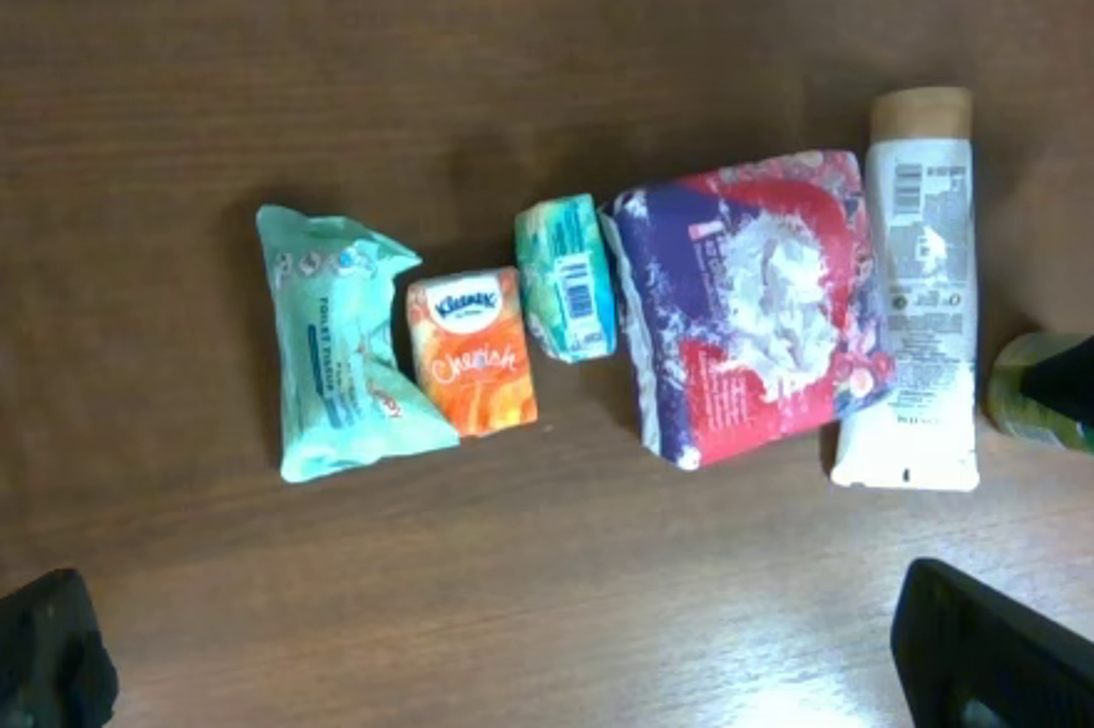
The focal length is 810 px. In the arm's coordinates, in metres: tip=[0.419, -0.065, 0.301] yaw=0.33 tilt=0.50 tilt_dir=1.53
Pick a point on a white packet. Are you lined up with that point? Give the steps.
White packet: at (906, 445)
Where the gripper would land: (379, 403)
Gap right in the image ≈ 0.283 m
Gap up in the image ≈ -0.026 m
Image right, in the arm's axes = (cos(yaw), sin(yaw)) = (cos(0.33), sin(0.33)) = (0.946, 0.324)
Image up, in the arm's axes = (-sin(yaw), cos(yaw)) = (-0.324, 0.946)
Move = gap right · image right + gap up · image up = 0.283 · (0.946, 0.324) + (-0.026) · (-0.324, 0.946) = (0.276, 0.067) m
New position = tip + move = (0.419, -0.065) + (0.276, 0.067) = (0.695, 0.002) m
Distance to move = √(0.276² + 0.067²) = 0.284 m
Lined up (within 0.02 m)? 0.284 ≥ 0.02, so no
